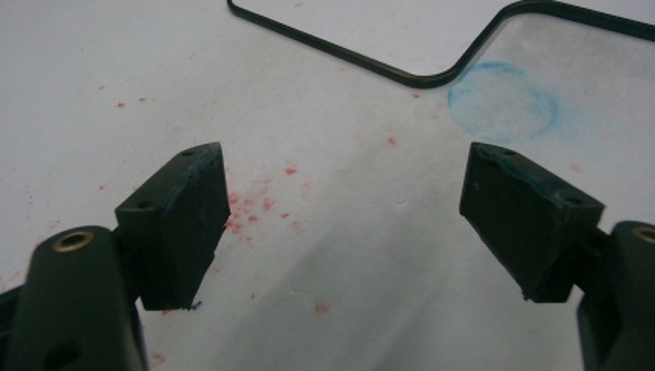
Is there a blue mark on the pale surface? Yes, there is.
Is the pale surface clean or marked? The surface is marked with coloured spots and smudges.
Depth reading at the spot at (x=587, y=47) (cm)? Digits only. 15.7
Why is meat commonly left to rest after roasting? Resting allows the meat to retain more of its juices when it is carved.
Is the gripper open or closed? It is open.
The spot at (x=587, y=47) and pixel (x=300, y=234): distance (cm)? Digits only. 16.0
